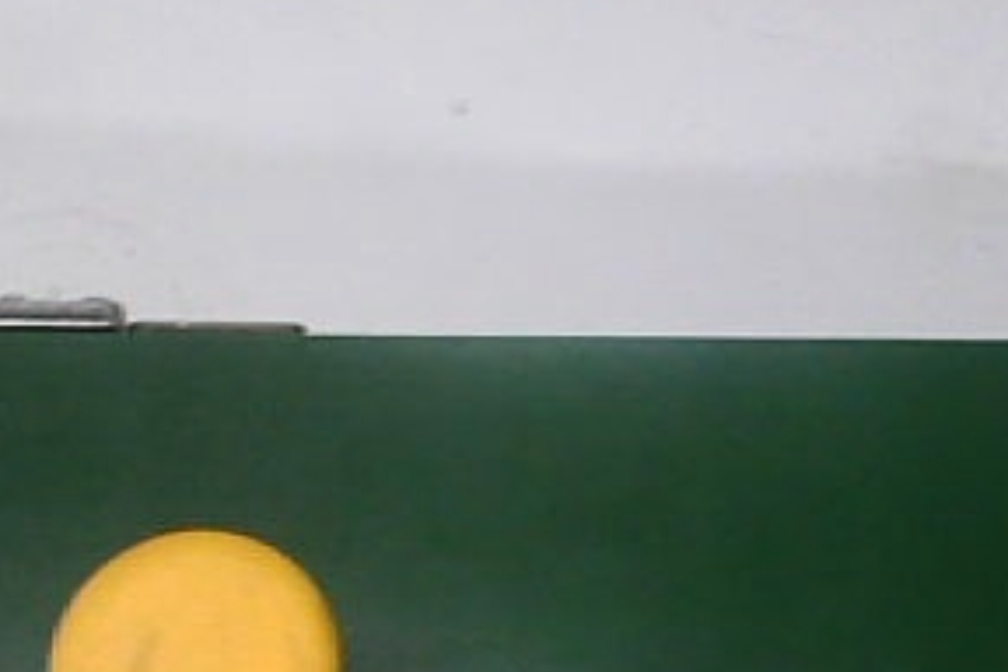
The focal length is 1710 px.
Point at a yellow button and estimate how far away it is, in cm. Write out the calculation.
Pixel: (201, 649)
Edge pixels: (50, 668), (341, 668)
Span in the image = 341 - 50 = 291 px
True span ≈ 4.3 cm
Depth = focal length * true span / span in the image = 1710 * 4.3 / 291 = 25.3 cm
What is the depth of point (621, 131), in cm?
42.1
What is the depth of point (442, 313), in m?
0.400
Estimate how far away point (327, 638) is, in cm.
26.7
